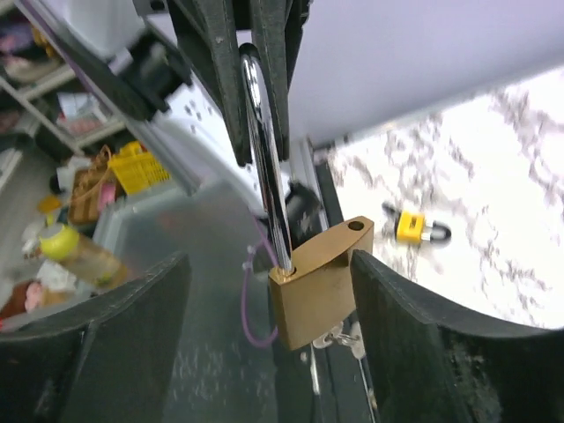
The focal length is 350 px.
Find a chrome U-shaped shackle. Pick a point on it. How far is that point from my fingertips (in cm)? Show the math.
Where the fingertips would meet: at (270, 259), depth ≈ 14.9 cm
Chrome U-shaped shackle: at (263, 143), depth ≈ 11.2 cm
Ahead = object depth - fingertip depth = 11.2 - 14.9 = -3.7 cm
Right of the fingertips ≈ -0.1 cm
Down from the fingertips ≈ -4.2 cm
Straight-line distance = √(ahead² + right² + down²) = √((-3.7)² + (-0.1)² + (-4.2)²) = 5.6 cm
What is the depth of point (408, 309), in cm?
8.3
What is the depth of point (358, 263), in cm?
13.5
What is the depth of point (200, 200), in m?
0.80
